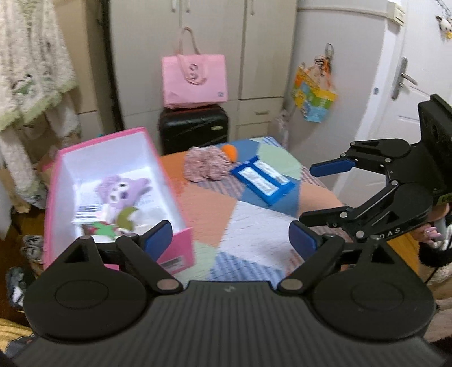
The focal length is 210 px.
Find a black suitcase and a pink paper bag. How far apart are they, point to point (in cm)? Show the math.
Black suitcase: at (203, 126), depth ≈ 100.9 cm
Pink paper bag: at (195, 80), depth ≈ 95.0 cm
Offset in the image plane ≈ 22.7 cm
Depth offset = 100.9 - 95.0 = 5.9 cm
Total distance = sqrt(offset in the image plane^2 + depth offset^2) = sqrt(22.7^2 + 5.9^2) = 23.5 cm
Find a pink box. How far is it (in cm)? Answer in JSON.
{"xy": [127, 153], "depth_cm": 43.4}
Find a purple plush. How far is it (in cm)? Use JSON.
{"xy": [118, 191], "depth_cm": 36.5}
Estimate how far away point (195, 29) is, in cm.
87.5
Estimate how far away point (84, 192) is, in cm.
39.8
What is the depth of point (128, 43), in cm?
79.6
